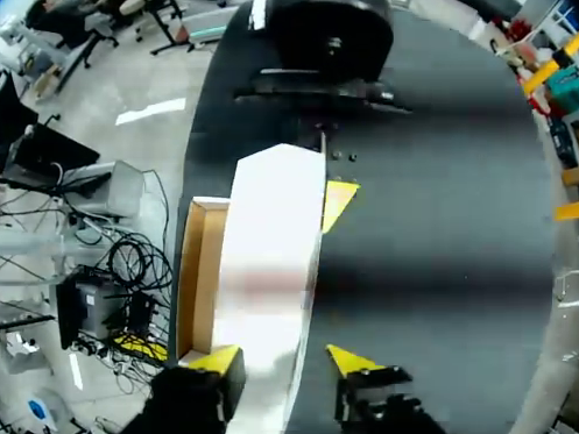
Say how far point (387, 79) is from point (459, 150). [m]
approx. 0.158 m
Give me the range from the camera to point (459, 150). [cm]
approx. 30.7 cm
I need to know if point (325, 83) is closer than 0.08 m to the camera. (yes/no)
no
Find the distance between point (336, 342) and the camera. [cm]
approx. 26.7 cm
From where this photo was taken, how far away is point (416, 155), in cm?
approx. 30.7 cm
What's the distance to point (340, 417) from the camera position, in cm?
approx. 6.5 cm
